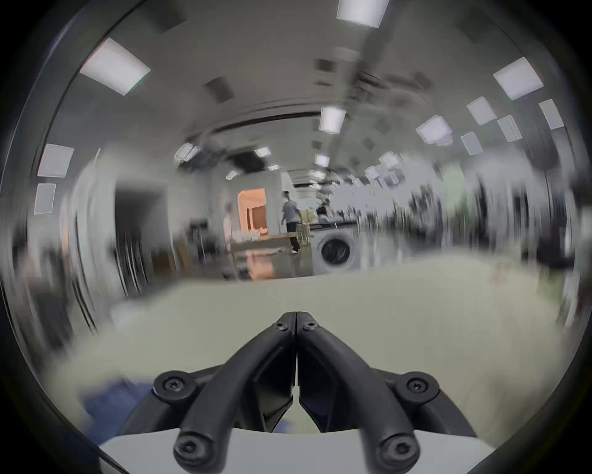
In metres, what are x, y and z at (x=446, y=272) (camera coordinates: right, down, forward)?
(0.702, 0.167, 0.612)

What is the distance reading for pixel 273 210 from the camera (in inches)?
275.97

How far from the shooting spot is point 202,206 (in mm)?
6273

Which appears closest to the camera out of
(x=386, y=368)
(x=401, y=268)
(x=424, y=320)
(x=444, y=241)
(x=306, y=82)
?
(x=386, y=368)

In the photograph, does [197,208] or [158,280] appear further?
[197,208]

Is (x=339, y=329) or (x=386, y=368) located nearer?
(x=386, y=368)

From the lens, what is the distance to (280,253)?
212.96 inches

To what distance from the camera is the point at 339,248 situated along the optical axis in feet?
7.030

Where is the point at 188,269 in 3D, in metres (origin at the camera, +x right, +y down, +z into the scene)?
(-3.056, 0.919, 4.296)

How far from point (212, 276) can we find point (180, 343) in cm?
337.8

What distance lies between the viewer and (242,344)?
0.440 m

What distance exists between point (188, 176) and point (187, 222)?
5.696 ft

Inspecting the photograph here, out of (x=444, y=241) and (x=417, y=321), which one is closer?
(x=417, y=321)

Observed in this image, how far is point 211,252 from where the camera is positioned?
5.922 m

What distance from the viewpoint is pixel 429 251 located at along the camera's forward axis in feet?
9.285

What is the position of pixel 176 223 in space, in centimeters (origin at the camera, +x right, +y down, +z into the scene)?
(-390.4, -45.0, 482.3)

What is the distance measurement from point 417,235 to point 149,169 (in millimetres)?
8029

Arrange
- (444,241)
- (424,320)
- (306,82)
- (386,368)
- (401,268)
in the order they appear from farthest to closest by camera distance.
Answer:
(306,82) > (444,241) > (401,268) > (424,320) > (386,368)

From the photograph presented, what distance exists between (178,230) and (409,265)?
6.086 metres

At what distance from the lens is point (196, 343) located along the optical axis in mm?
436

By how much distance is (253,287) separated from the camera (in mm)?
919

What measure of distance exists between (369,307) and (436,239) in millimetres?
4737

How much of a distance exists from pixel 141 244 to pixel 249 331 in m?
6.682
